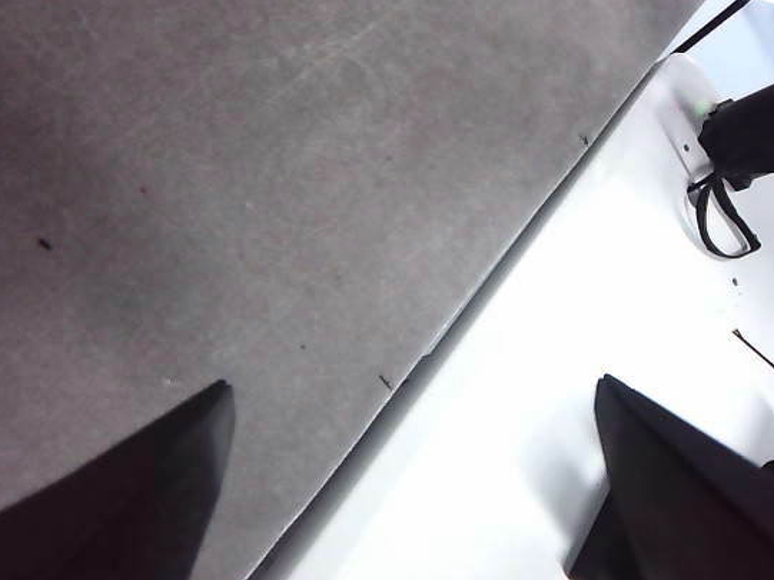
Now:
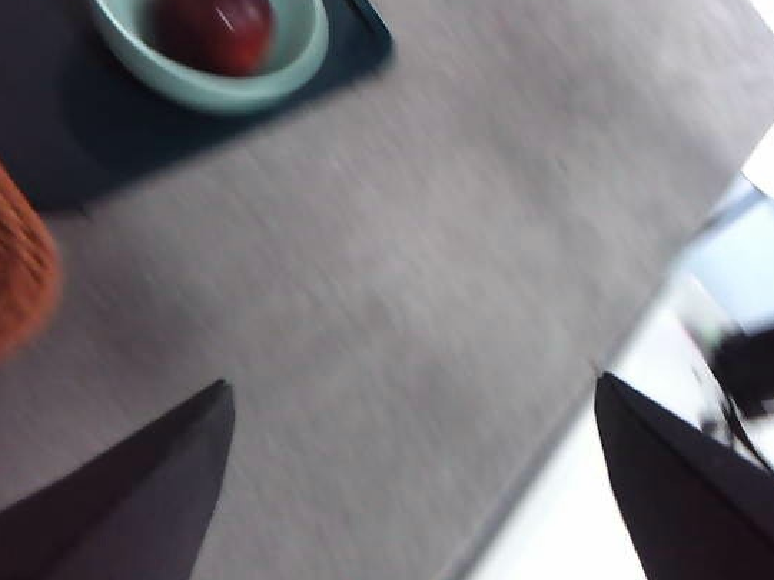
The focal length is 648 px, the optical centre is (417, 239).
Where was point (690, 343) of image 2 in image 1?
[680, 114]
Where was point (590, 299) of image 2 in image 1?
[579, 68]
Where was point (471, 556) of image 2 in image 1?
[468, 315]
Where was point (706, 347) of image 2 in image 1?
[694, 116]
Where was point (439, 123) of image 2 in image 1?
out of view
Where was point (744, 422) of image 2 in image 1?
[731, 193]
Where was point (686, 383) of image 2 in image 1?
[674, 154]
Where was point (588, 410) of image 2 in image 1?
[579, 180]
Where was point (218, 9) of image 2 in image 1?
out of view
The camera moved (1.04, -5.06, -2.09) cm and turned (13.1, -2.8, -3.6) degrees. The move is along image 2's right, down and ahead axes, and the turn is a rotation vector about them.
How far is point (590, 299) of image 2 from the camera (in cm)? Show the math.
Match in image 1: (579, 68)
Lens distortion: small
Corrected for the turn = (579, 68) rotated by (-13.1, 2.8, 3.6) degrees = (613, 230)
Disparity in y = 230 - 299 = -69 px
Pixels from centre = 230 - 239 = -9 px
Depth = (focal length * move down - pixels from centre * move ahead) / disparity = (648 * (-5.06) - (-9) * (-2.09)) / (-69) = (-3278.88 - 18.81) / (-69) = -3297.69 / (-69) = 47.8 cm
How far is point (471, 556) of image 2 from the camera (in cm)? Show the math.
Match in image 1: (468, 315)
Lens distortion: small
Corrected for the turn = (468, 315) rotated by (-13.1, 2.8, 3.6) degrees = (494, 477)
Disparity in y = 477 - 556 = -79 px
Pixels from centre = 477 - 239 = 238 px
Depth = (focal length * move down - pixels from centre * move ahead) / disparity = (648 * (-5.06) - 238 * (-2.09)) / (-79) = (-3278.88 - (-497.42)) / (-79) = -2781.46 / (-79) = 35.2 cm
